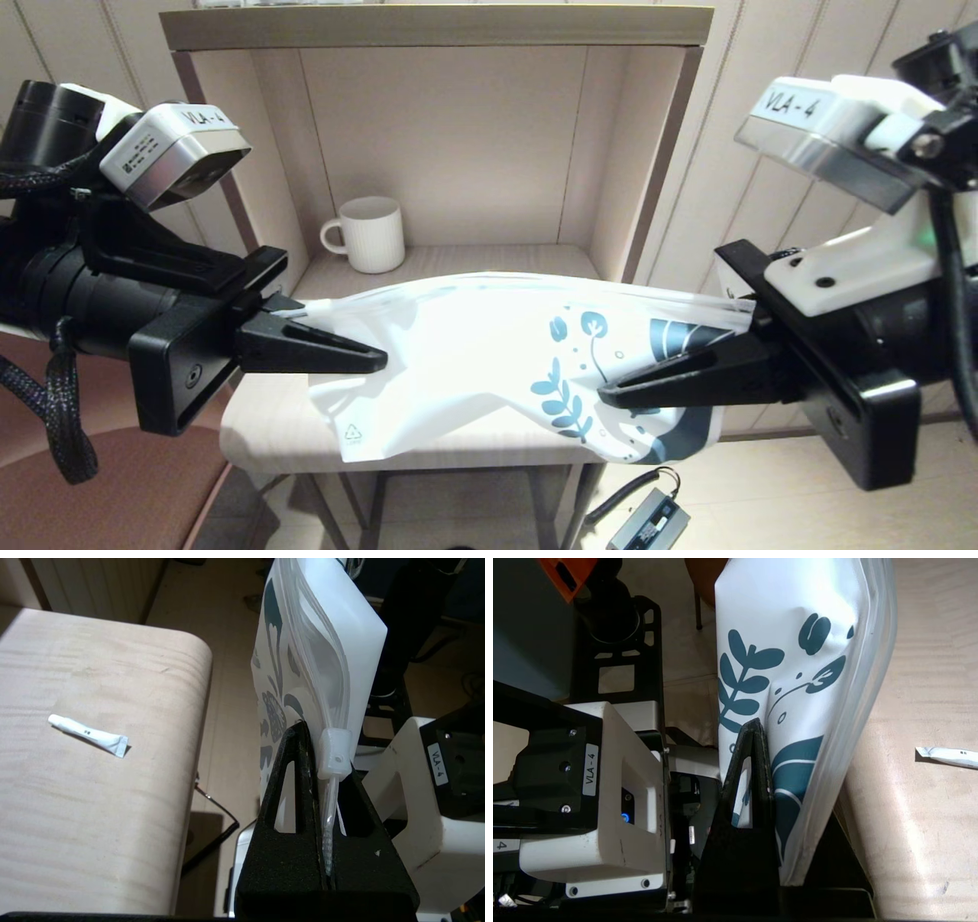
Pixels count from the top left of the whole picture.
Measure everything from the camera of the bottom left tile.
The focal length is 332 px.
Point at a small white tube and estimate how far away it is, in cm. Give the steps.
Location: (88, 735)
Opposite edges: (49, 722), (128, 748)
Span in the image = sqrt((128 - 49)**2 + (748 - 722)**2) = 83 px
True span ~ 7.3 cm
Depth = focal length * true span / span in the image = 332 * 7.3 / 83 = 29.2 cm
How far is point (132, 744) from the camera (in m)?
0.303
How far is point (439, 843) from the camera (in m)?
0.264
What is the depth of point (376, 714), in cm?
64.0
